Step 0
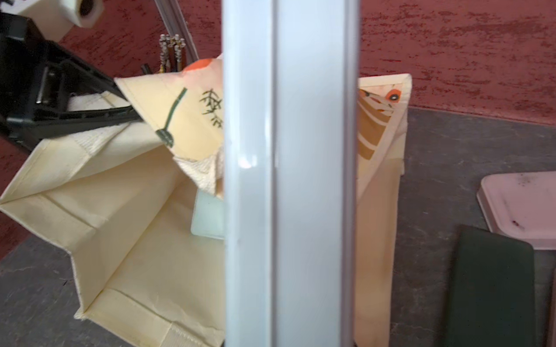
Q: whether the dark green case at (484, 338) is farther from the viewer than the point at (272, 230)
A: Yes
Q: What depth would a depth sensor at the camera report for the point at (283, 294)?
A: Around 6.1 centimetres
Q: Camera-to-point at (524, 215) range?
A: Around 32.1 centimetres
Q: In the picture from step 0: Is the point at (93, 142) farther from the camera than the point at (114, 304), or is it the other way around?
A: The point at (114, 304)
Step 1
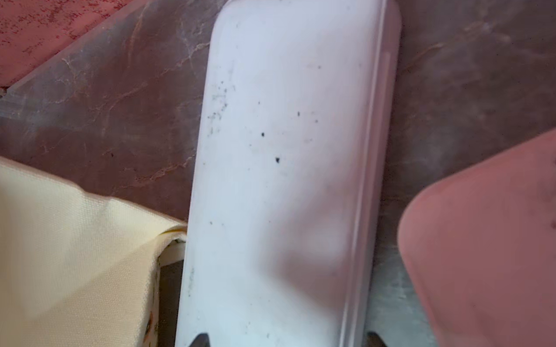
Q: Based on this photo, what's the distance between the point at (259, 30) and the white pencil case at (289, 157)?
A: Around 5.8 centimetres
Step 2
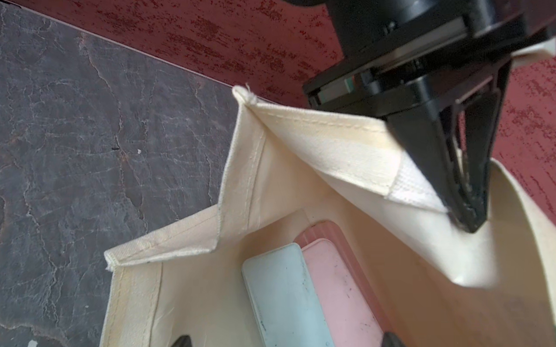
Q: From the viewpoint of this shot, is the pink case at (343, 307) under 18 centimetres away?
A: No
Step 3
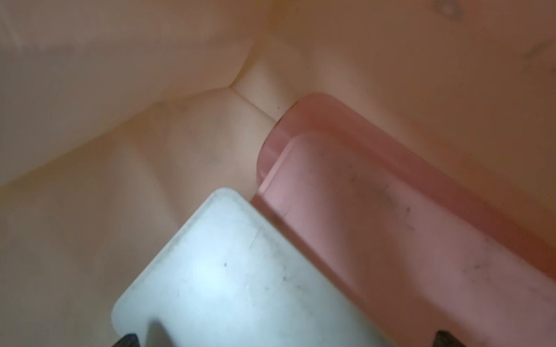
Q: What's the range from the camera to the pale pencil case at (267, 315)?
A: Around 10.7 centimetres
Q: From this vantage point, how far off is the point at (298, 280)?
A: Around 11.1 centimetres
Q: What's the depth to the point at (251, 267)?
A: Around 11.2 centimetres
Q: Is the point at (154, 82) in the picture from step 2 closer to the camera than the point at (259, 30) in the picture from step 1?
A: No
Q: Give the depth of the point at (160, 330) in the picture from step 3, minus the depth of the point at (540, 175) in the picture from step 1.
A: 3.4 centimetres
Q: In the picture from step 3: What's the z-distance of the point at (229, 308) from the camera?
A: Around 10.8 centimetres
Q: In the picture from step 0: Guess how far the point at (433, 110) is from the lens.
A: Around 54.6 centimetres
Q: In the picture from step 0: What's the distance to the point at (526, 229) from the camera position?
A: Around 31.1 centimetres
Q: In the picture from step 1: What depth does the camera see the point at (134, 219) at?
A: Around 15.0 centimetres
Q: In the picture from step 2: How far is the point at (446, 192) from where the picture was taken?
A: Around 13.2 centimetres
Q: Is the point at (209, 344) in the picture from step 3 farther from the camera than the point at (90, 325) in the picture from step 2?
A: No
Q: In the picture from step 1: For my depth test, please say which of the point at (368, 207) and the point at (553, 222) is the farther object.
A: The point at (368, 207)
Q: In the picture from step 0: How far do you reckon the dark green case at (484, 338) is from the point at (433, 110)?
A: Around 39.6 centimetres
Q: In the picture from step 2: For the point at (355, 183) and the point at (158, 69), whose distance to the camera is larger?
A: The point at (158, 69)
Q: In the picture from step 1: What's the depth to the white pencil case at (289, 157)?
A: Around 11.8 centimetres
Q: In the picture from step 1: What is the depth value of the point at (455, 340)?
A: Around 8.1 centimetres
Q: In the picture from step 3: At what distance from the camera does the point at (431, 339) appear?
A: Around 12.2 centimetres
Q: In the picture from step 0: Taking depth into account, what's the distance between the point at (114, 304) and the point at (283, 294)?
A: Around 28.8 centimetres
